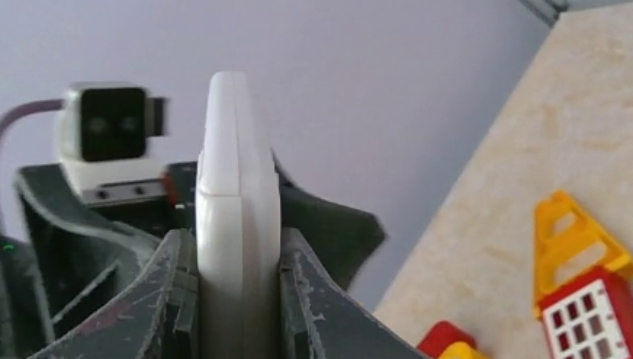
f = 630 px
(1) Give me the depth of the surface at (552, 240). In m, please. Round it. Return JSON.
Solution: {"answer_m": 0.61}
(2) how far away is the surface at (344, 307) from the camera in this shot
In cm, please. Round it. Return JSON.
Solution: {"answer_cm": 10}
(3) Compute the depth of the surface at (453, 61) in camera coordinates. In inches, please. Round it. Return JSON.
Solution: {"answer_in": 34}
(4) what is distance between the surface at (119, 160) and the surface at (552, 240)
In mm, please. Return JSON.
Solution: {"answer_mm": 431}
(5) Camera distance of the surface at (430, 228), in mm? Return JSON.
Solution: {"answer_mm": 814}
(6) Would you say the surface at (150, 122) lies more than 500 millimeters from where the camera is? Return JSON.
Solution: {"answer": false}
